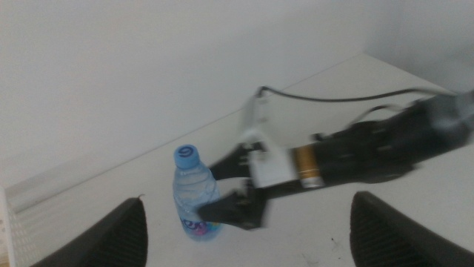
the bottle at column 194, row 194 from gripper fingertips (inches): 12.7
